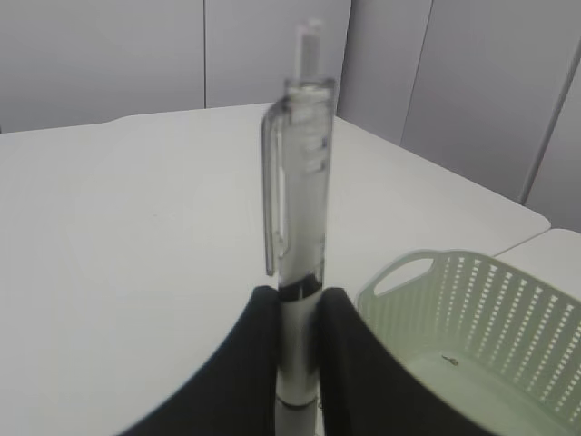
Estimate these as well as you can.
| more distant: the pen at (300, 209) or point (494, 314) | Point (494, 314) |
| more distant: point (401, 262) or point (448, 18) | Point (448, 18) |
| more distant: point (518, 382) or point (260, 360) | Point (518, 382) |
